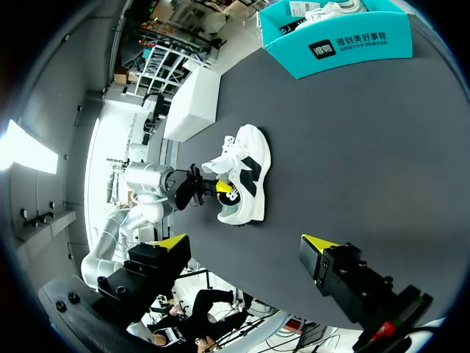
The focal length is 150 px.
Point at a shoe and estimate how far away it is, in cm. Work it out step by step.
Location: (244, 162)
Endpoints: (228, 136), (254, 220)
Size in the image = √((254 - 228)² + (220 - 136)²) = 88 px
True size ≈ 24.7 cm
Distance = focal length × true size / size in the image = 150 × 24.7 / 88 = 42.1 cm
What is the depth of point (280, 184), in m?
0.40
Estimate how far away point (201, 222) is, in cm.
67.8
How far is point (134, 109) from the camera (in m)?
3.46
